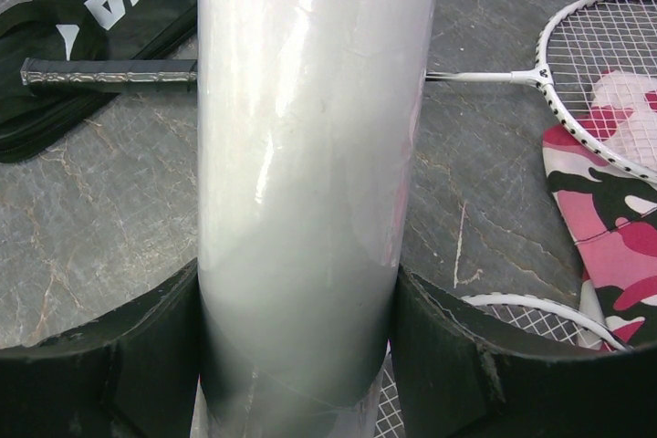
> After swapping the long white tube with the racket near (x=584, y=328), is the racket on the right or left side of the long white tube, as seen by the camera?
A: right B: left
B
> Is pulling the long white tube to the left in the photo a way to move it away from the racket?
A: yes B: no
A
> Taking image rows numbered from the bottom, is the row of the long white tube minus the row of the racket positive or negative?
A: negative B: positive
B
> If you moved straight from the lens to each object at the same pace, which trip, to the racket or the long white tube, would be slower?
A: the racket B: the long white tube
A
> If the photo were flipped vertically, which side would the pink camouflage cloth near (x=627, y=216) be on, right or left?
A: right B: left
A
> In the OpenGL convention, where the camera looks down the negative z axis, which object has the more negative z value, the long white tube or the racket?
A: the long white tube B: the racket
B
